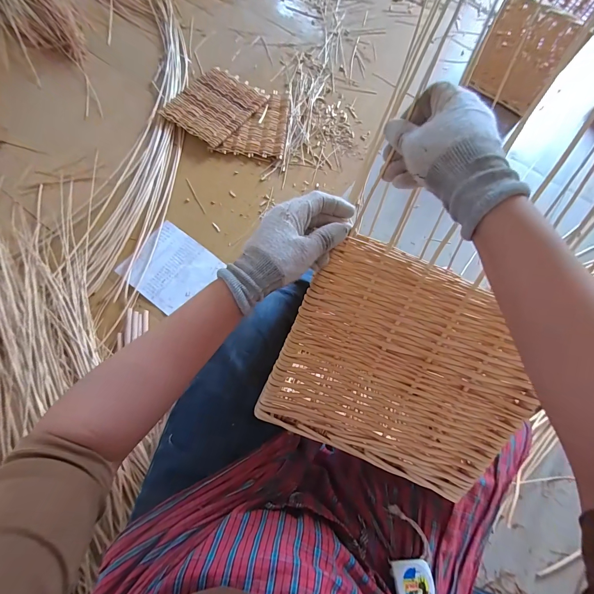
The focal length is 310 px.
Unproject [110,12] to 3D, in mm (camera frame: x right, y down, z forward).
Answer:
(-725, -1104, 1207)

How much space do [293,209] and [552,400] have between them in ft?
0.888

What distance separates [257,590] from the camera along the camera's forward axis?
1.029 ft

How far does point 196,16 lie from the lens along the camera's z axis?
121.8 centimetres

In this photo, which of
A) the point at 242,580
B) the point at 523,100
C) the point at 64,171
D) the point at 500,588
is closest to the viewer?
the point at 242,580

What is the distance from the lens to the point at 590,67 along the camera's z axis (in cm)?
118.8

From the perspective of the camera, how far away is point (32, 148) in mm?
1046

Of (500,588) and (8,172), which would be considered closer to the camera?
(500,588)

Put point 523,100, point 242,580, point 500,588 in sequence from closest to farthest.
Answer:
point 242,580 → point 500,588 → point 523,100

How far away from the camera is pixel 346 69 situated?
46.18 inches

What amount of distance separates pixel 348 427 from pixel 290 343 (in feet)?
0.481

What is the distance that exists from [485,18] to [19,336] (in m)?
1.990

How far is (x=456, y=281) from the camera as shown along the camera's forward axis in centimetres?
35.7

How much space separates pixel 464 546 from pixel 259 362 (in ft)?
1.269

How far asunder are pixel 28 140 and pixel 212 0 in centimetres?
89.9

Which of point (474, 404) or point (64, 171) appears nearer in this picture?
point (474, 404)

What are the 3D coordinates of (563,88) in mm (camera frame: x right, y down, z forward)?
(1007, -787, 1172)

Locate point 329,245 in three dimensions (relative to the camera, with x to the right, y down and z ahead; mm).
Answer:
(36, -56, 341)

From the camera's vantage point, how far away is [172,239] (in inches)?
37.41

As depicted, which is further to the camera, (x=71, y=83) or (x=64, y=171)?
(x=71, y=83)

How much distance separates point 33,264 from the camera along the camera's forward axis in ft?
2.798

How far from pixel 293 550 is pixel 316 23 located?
1647 millimetres

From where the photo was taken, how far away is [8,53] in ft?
3.713
